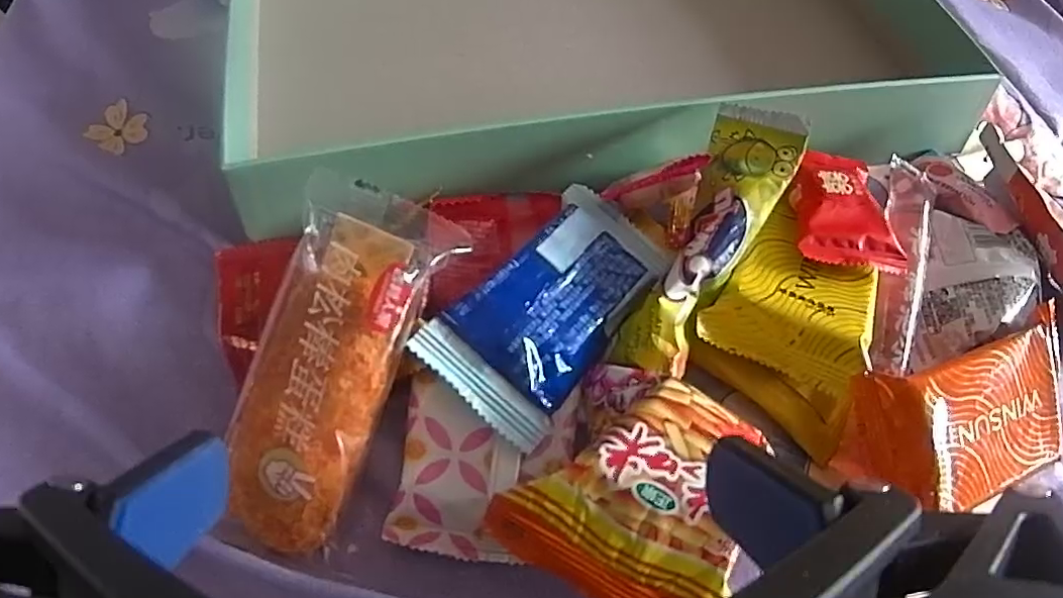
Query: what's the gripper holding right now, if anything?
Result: it isn't holding anything; the jaws are open over the snacks.
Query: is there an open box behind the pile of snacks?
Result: yes, there is
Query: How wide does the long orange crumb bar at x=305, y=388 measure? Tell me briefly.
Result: roughly 1.8 inches
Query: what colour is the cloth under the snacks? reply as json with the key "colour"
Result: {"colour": "purple"}
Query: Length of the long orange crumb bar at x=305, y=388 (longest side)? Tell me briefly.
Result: Somewhere around 5.0 inches.
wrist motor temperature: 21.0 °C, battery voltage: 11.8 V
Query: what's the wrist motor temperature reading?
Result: the wrist motor temperature is 21.0 °C.
